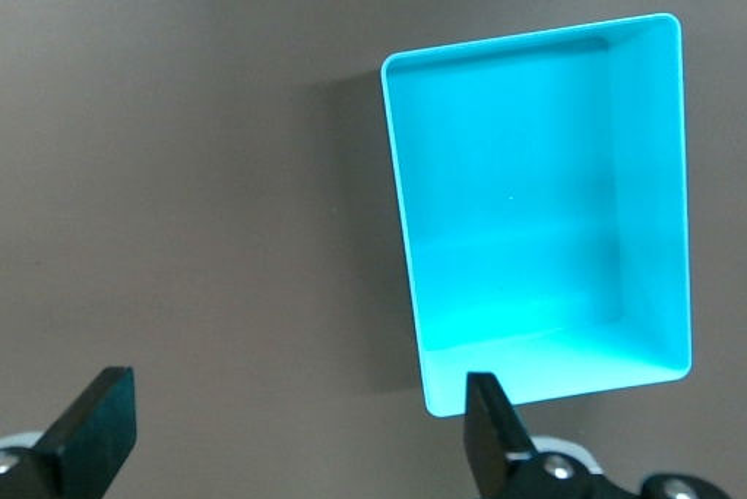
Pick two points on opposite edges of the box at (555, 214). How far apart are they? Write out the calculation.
Physical size ≈ 23.9 cm
Opposite edges: (404, 235), (686, 197)
Size in the image = √((686 − 404)² + (235 − 197)²) = 285 px
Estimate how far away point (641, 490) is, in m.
0.100
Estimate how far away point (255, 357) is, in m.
0.554
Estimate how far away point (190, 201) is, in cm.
52.5
